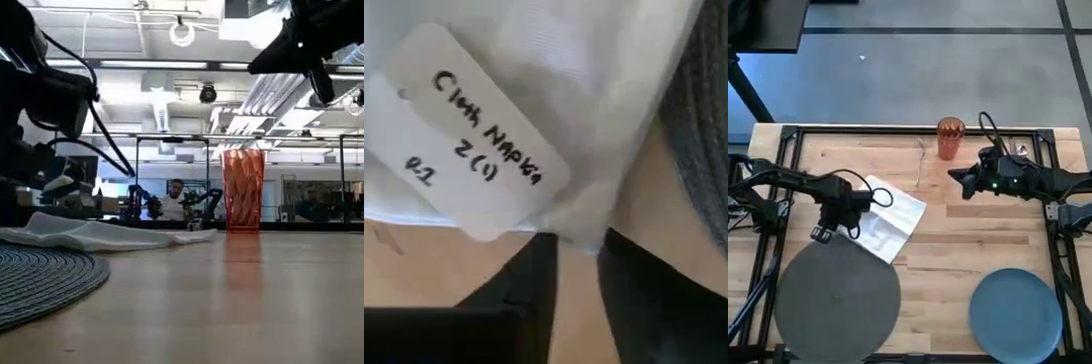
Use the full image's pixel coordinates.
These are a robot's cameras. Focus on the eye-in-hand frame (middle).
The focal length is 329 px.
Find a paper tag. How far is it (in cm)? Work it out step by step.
Pixel: (459, 136)
Endpoints: (385, 69), (542, 210)
Size in the image = √((542 − 385)² + (210 − 69)²) = 211 px
True size ≈ 5.8 cm
Distance from the camera = focal length × true size ÷ size in the image = 329 × 5.8 ÷ 211 = 9.0 cm
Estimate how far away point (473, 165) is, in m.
0.093
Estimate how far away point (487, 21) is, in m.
0.081
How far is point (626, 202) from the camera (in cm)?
11.4
